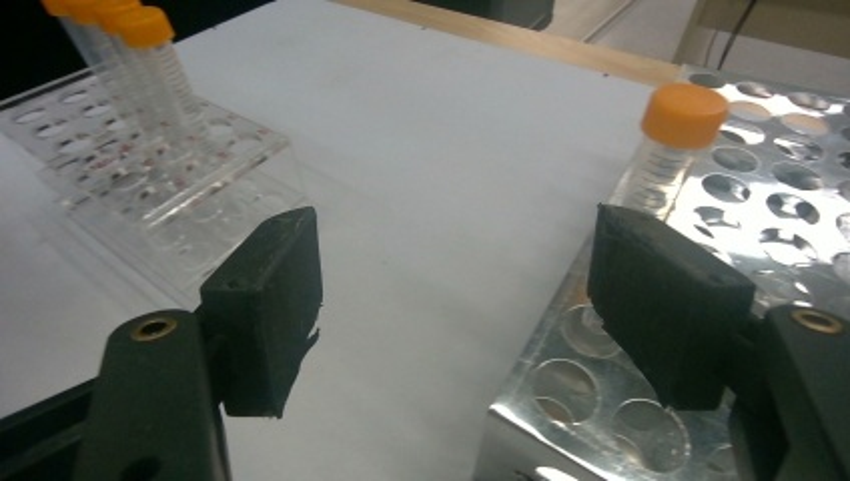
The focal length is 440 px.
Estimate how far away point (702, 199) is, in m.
0.176
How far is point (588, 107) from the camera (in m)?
0.359
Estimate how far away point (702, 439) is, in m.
0.113
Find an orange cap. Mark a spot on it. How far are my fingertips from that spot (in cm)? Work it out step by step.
Where the fingertips would meet: pixel (458, 265), depth ≈ 11.2 cm
Orange cap: pixel (686, 109), depth ≈ 12.2 cm
Forward = object depth - fingertip depth = 12.2 - 11.2 = 1.0 cm
Right of the fingertips ≈ 6.5 cm
Down from the fingertips ≈ -4.3 cm
Distance = √(forward² + right² + down²) = √(1.0² + 6.5² + (-4.3)²) = 7.9 cm
